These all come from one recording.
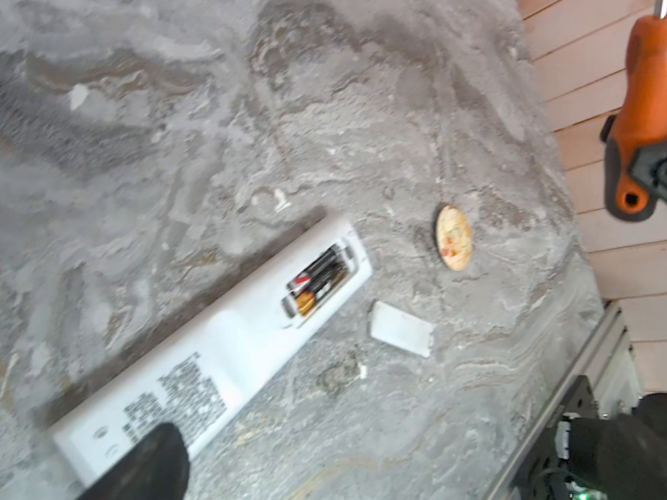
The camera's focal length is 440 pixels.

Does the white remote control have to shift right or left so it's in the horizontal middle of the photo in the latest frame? Right
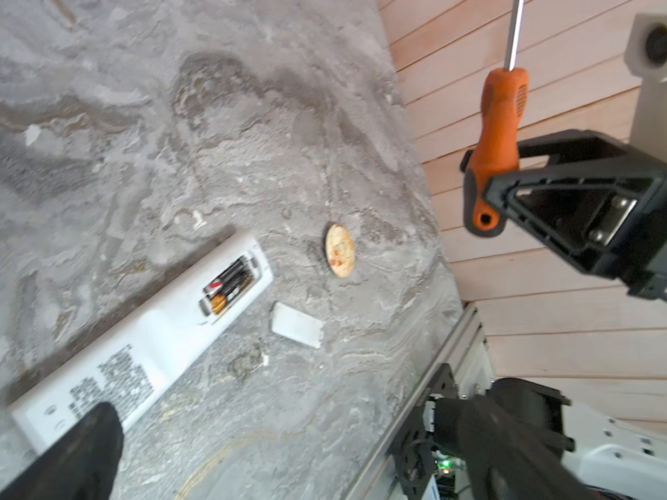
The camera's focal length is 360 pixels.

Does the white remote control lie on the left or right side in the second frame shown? Left
